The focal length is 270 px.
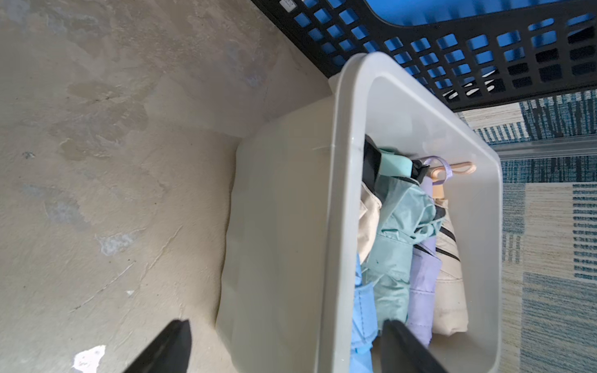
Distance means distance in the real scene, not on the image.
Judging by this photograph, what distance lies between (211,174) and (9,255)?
12.9cm

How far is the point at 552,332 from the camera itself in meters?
0.60

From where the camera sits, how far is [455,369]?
271 mm

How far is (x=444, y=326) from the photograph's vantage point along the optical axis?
0.30 meters

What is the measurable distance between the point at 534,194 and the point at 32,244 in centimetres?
93.4

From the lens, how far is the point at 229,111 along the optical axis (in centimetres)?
24.4

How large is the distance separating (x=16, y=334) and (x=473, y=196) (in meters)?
0.41

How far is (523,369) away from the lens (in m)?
0.61

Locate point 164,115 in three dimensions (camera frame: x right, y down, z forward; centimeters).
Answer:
(-10.3, -5.1, 20.5)

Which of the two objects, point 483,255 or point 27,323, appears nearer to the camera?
point 27,323

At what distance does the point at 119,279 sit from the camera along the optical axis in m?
0.18

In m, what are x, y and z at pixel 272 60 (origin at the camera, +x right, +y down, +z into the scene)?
(-0.027, -0.122, 0.279)

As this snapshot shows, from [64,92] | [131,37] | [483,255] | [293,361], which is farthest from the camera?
[483,255]

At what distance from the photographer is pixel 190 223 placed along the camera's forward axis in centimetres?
21.8

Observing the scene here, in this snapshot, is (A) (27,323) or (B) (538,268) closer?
(A) (27,323)

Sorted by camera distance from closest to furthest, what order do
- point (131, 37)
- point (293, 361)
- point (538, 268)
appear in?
point (293, 361), point (131, 37), point (538, 268)

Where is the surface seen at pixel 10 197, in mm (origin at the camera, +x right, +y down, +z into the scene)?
(-162, 6, 148)

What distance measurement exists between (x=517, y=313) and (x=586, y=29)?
64.0cm

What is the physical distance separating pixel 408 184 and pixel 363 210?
0.142 feet

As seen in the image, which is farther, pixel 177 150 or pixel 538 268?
pixel 538 268

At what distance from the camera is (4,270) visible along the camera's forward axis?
146mm

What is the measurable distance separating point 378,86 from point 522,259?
750 mm

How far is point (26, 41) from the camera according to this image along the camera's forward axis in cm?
15.2
